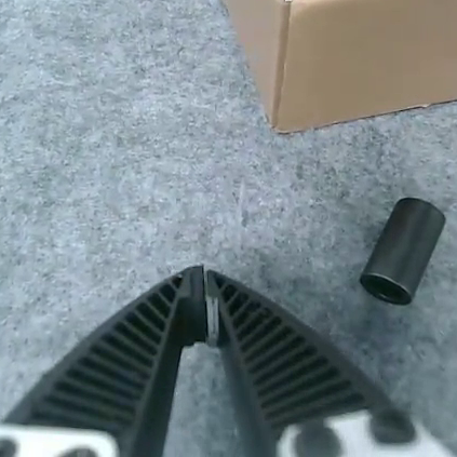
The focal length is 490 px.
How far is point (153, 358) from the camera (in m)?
0.10
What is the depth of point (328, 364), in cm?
9.0
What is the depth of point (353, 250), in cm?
17.9
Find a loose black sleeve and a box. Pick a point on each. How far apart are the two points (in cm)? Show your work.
Loose black sleeve: at (404, 252), depth ≈ 16.3 cm
Box: at (411, 41), depth ≈ 17.2 cm
Offset across the image ≈ 7.3 cm
Depth offset = 17.2 - 16.3 = 0.9 cm
Straight-line distance = √(offset across the image² + depth offset²) = √(7.3² + 0.9²) = 7.4 cm
